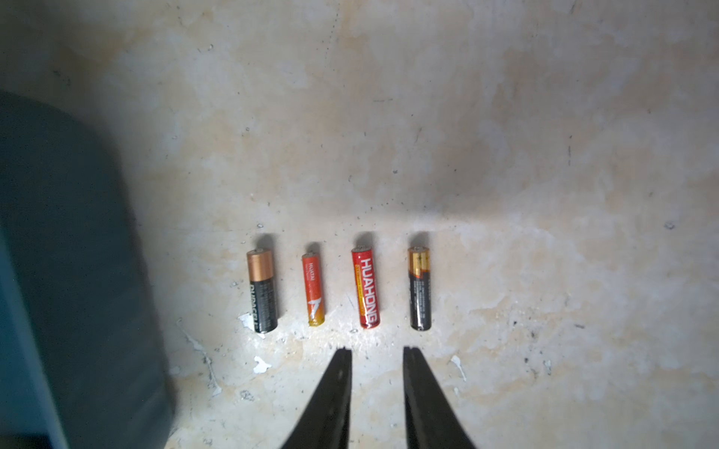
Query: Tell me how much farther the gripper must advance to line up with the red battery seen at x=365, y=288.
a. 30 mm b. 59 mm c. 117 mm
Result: b
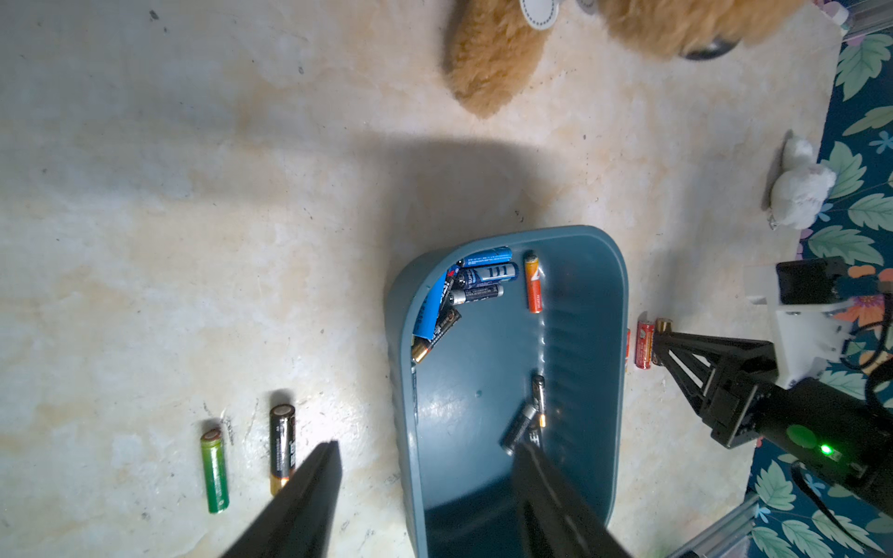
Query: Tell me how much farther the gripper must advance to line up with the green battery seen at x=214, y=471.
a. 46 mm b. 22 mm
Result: a
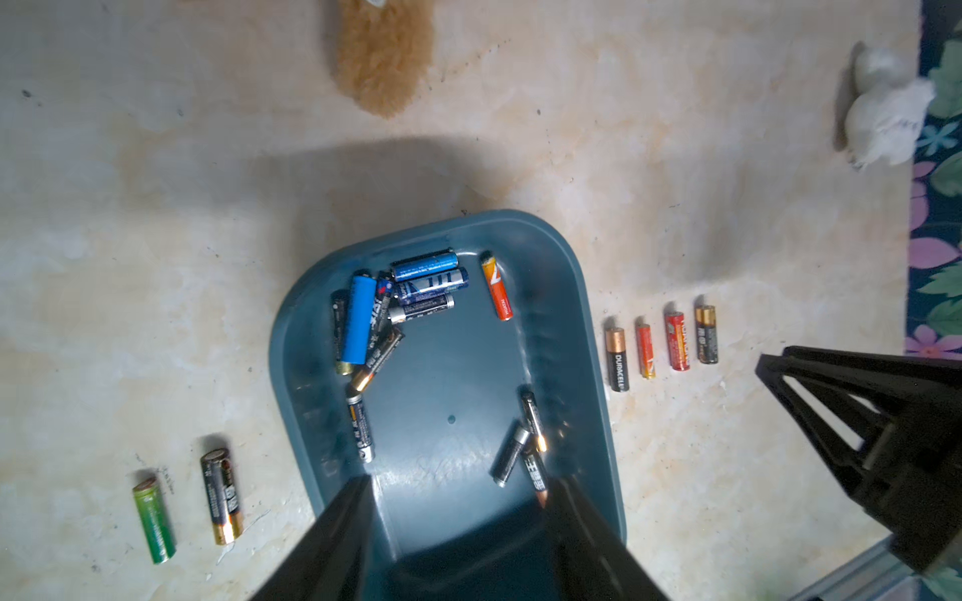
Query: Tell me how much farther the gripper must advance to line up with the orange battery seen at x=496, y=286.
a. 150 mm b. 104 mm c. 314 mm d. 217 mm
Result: a
